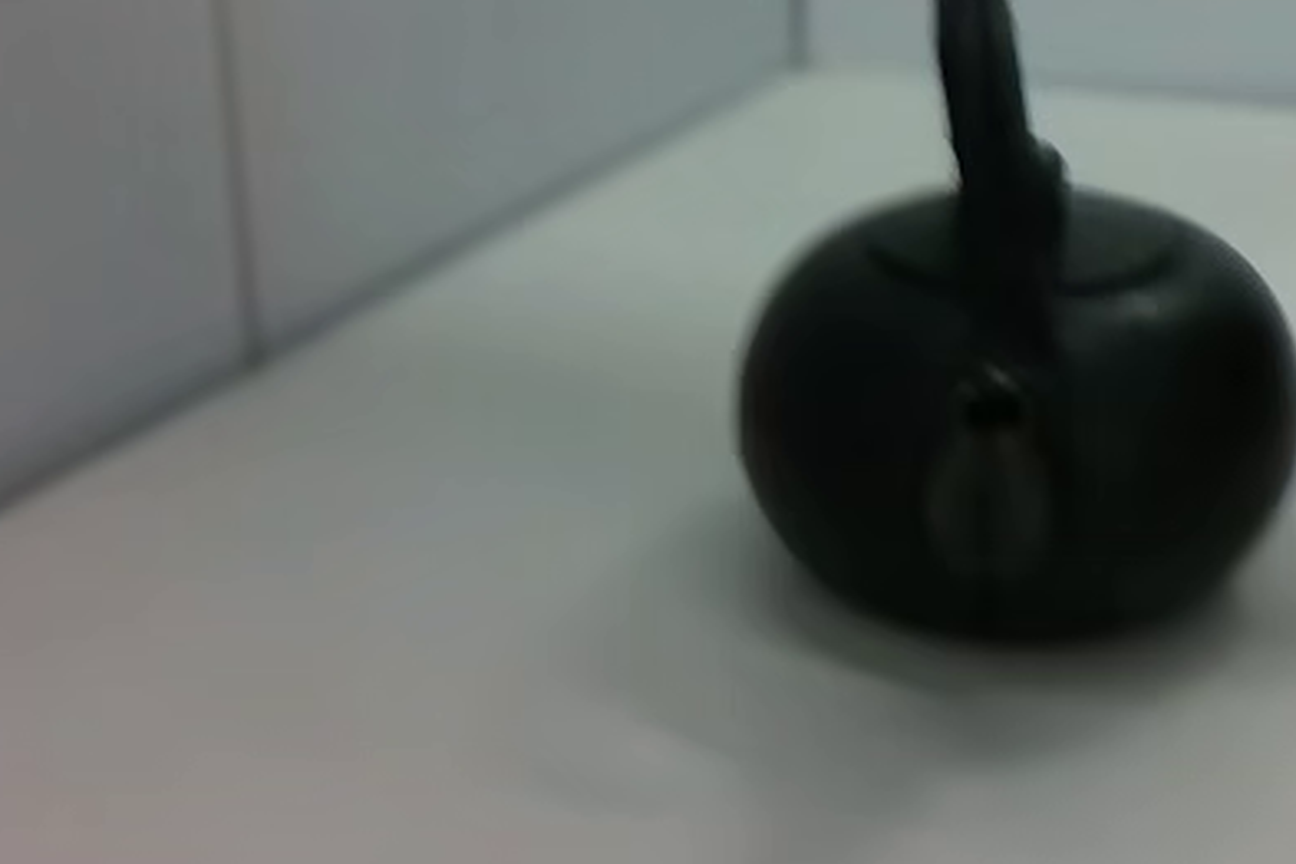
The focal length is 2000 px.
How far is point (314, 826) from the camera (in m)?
0.404
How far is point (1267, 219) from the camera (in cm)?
73.7
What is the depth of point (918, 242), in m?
0.462
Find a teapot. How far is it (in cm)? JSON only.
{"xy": [1023, 394], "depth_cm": 39.8}
